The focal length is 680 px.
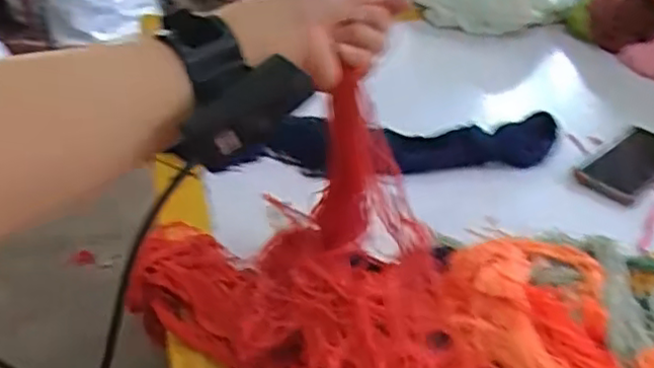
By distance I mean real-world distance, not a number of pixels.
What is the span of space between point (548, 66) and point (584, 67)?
0.06 m

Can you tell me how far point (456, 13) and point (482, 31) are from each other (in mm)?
53

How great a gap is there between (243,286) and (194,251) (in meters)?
0.06

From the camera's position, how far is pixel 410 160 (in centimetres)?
73.0

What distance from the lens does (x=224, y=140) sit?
1.146 feet

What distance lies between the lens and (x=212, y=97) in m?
0.36

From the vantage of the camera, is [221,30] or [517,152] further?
[517,152]

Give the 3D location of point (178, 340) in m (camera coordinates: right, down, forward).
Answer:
(-0.111, 0.116, 0.517)

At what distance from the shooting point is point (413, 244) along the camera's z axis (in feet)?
1.97

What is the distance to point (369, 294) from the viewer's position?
1.555 ft

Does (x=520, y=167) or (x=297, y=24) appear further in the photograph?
(x=520, y=167)

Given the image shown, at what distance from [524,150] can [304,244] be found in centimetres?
32.5

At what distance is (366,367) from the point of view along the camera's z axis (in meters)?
0.43

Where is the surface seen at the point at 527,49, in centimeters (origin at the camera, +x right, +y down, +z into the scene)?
(32.0, -21.4, 105.2)

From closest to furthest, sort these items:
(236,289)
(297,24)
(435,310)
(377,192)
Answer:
(297,24) → (435,310) → (236,289) → (377,192)

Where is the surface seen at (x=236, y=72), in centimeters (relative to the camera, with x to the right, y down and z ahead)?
(-5.0, -6.2, 37.6)

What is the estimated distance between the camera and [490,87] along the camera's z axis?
105.1 cm

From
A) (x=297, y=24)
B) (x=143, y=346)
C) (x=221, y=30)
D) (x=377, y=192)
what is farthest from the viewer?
(x=143, y=346)

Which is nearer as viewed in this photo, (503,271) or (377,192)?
(503,271)

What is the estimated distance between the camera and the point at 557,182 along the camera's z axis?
2.447 feet

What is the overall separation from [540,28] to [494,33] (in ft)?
0.25

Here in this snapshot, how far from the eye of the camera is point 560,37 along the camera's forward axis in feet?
3.43

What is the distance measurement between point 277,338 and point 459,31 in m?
0.74
